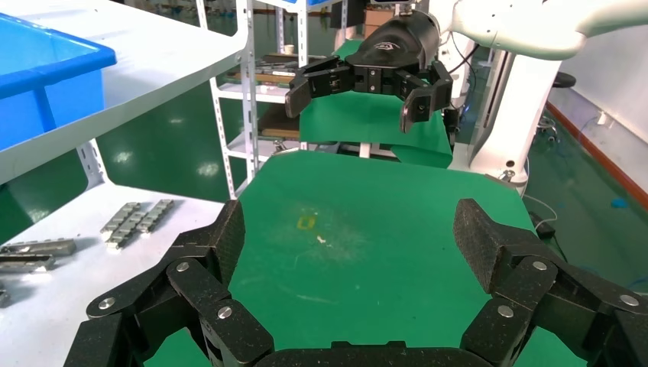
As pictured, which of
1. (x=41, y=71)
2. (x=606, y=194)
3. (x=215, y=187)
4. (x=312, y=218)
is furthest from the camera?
(x=606, y=194)

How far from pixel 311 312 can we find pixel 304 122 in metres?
1.032

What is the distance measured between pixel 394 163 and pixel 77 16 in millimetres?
717

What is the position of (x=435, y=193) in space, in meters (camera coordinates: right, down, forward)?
(0.245, 0.012, 0.738)

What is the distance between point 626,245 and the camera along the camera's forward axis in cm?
232.0

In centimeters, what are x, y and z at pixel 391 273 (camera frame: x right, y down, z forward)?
(10.8, 13.8, 53.6)

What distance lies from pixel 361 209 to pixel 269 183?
21.1cm

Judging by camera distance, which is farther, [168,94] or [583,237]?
[583,237]

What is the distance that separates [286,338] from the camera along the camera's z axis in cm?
42.8

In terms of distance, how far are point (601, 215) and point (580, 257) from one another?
67.2 cm

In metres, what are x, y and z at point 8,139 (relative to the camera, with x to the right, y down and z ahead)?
(-0.248, -0.038, 0.259)

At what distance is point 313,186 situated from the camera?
73.2 cm

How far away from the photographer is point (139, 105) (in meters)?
0.377

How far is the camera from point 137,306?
0.094 meters

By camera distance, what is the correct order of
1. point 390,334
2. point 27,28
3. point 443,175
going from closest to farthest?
point 27,28
point 390,334
point 443,175

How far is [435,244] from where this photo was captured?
600 mm

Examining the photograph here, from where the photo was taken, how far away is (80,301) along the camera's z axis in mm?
586

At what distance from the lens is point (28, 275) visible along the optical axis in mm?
627

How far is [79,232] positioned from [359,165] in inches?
25.80

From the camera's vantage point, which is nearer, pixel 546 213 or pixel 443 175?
pixel 443 175

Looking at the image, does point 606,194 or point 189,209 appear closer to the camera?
point 189,209

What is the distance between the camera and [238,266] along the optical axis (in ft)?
1.735

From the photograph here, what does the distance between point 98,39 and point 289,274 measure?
49.7cm
